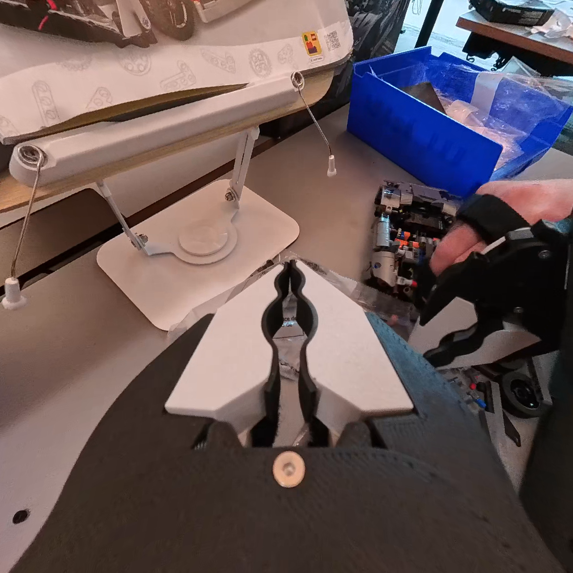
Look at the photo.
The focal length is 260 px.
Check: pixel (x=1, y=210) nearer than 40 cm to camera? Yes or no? yes
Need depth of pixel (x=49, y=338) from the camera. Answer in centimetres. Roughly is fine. About 27 cm.
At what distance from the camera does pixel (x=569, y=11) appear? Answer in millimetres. About 1343 mm from the camera.
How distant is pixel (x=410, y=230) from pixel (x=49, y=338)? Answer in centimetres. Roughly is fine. Roughly 44 cm.
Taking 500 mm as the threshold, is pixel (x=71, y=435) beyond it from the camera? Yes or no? no
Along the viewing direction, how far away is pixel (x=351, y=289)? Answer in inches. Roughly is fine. About 12 in from the camera.
